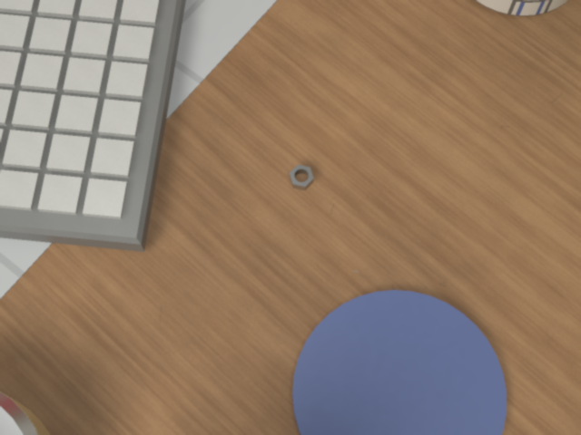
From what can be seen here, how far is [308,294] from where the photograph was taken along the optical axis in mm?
390

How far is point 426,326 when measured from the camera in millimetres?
382

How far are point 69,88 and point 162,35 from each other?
0.049 m

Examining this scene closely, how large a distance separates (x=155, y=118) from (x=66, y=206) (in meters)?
0.055

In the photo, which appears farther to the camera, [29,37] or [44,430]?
[29,37]

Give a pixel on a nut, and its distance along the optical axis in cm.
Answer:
[301,170], 40.7 cm

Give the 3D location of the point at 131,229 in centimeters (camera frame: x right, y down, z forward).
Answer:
(-6.7, 0.5, 38.4)

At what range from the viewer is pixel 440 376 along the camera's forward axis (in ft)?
1.228

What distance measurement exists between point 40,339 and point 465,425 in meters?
0.178

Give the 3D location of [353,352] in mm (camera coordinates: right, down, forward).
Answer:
(26, 56, 378)

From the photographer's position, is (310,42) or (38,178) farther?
(310,42)

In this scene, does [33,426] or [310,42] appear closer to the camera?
[33,426]

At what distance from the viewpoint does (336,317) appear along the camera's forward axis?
15.07 inches

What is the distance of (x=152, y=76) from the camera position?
41.0cm

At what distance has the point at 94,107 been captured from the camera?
401 millimetres

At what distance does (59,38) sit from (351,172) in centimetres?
14.5

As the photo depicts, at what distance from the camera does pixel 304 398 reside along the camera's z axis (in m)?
0.371

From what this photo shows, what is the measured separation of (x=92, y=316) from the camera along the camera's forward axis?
386 millimetres
